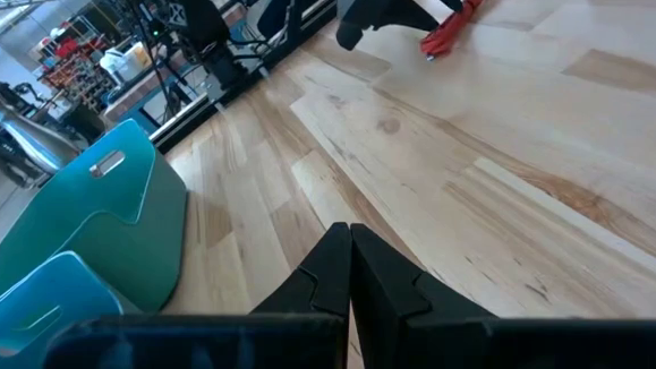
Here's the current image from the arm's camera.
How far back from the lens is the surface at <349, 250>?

Around 8.5 centimetres.

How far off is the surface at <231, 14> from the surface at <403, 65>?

Around 145.3 centimetres.

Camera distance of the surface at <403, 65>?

Looks like 44.1 centimetres.

